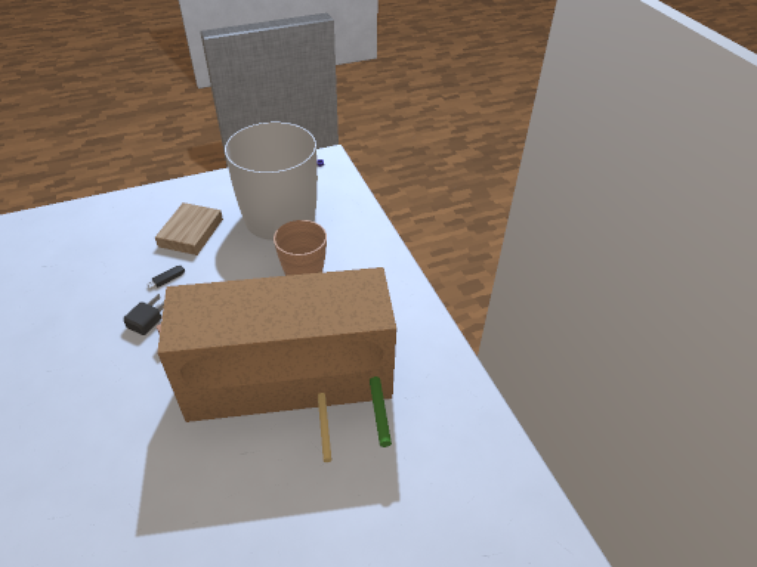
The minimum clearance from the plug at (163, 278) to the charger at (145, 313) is 2.0 cm.
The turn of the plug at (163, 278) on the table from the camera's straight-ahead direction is 47 degrees.
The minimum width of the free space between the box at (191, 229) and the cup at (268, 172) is 2.3 cm.
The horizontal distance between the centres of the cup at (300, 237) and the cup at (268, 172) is 10.0 cm.
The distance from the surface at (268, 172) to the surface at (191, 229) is 12.9 cm.
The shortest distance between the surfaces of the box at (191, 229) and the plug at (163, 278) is 2.3 cm.
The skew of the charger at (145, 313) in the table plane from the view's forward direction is 26 degrees.
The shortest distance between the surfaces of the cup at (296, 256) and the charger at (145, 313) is 11.9 cm.
